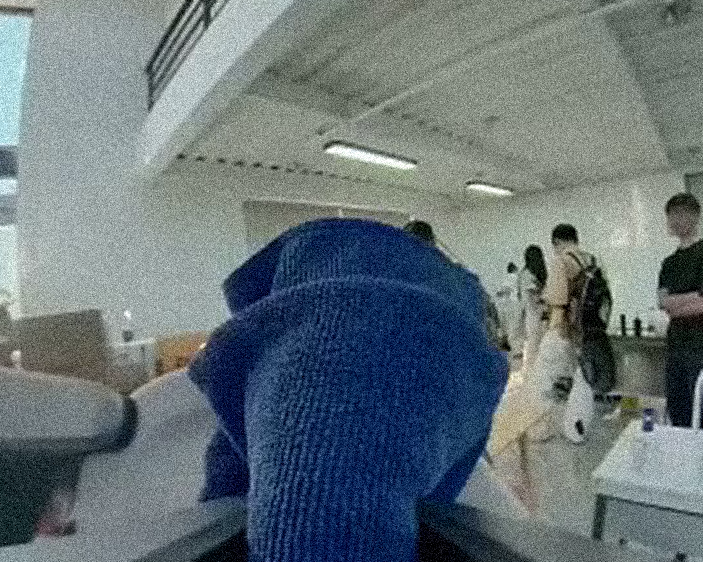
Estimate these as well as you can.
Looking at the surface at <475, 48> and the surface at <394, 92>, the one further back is the surface at <394, 92>.
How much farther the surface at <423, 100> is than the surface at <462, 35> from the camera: 0.93 m.
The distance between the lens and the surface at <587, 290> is 2.45 m.
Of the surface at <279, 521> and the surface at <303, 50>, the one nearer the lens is the surface at <279, 521>.
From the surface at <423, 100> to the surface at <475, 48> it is 0.81 m.
